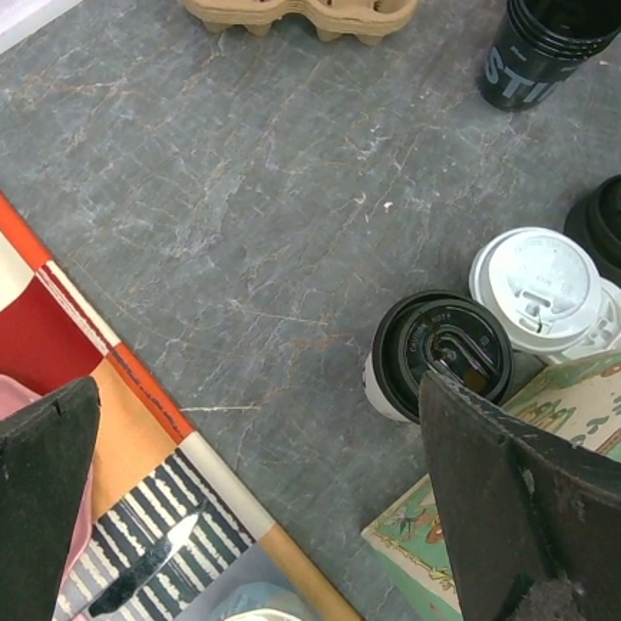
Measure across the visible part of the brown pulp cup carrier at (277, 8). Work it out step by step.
Real size ~ 19.9 cm
Opposite edges: (187, 8), (415, 8)
Size in pixels = 415 - 187 = 228 px
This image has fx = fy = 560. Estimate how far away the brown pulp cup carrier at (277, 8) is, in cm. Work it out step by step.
Distance = focal length * real size / size in pixels = 560 * 19.9 / 228 = 48.9 cm
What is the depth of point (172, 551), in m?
0.422
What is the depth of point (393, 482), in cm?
44.1
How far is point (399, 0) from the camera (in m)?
0.500
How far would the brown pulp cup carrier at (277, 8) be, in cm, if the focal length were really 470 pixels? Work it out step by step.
Distance = focal length * real size / size in pixels = 470 * 19.9 / 228 = 41.0 cm
